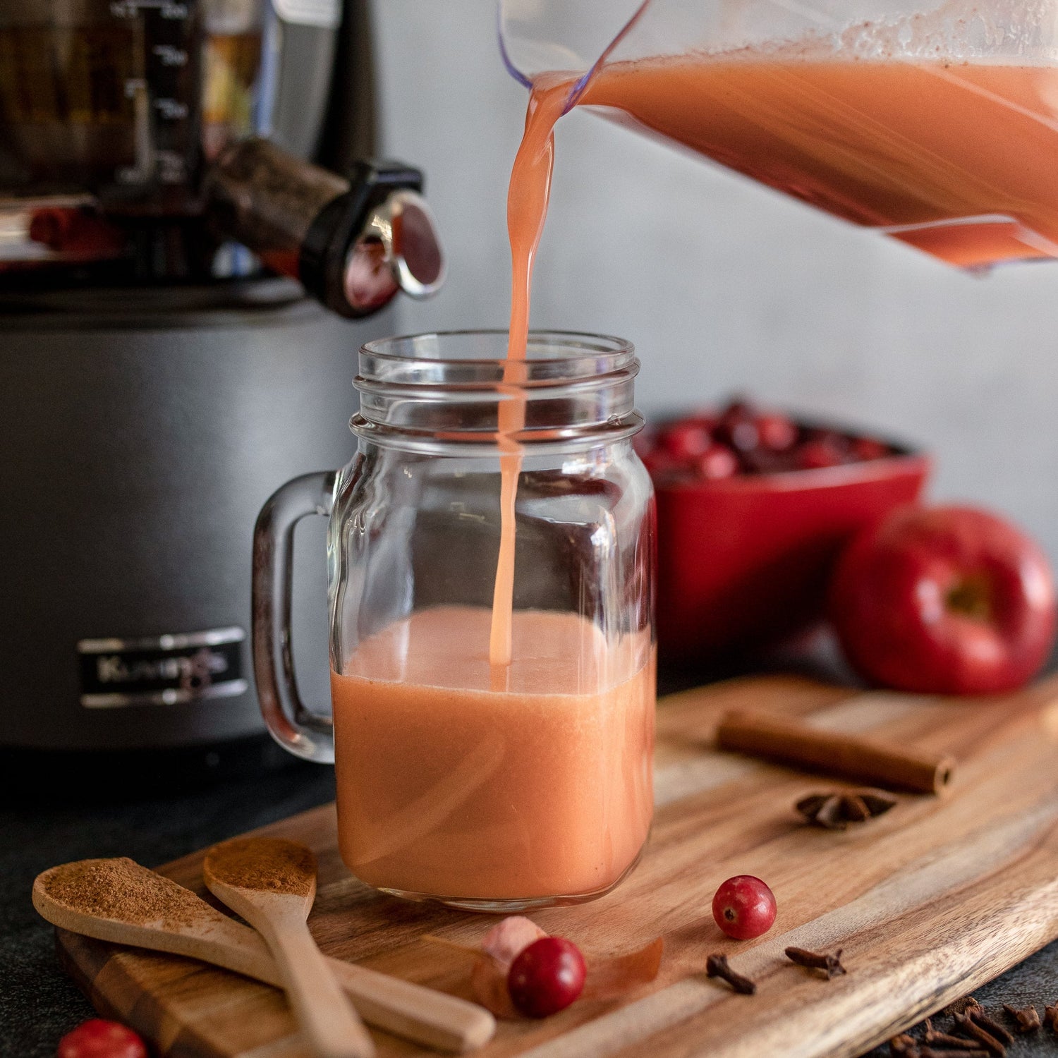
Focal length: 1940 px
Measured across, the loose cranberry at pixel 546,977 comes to 0.015 m.
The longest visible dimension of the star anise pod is 0.025 m.
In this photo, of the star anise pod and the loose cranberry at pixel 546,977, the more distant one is the star anise pod.
